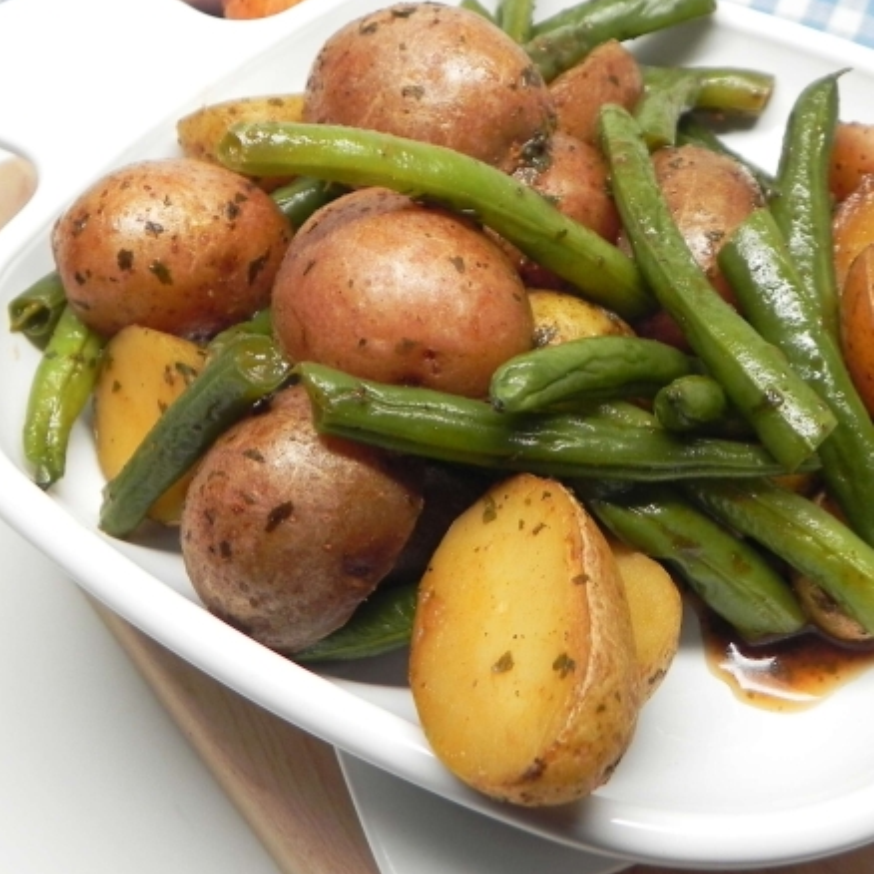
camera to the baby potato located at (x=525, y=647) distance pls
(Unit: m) 0.289
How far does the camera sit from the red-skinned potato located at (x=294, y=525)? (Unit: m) 0.305
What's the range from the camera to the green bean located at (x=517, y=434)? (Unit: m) 0.310
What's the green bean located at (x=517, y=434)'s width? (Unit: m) 0.008
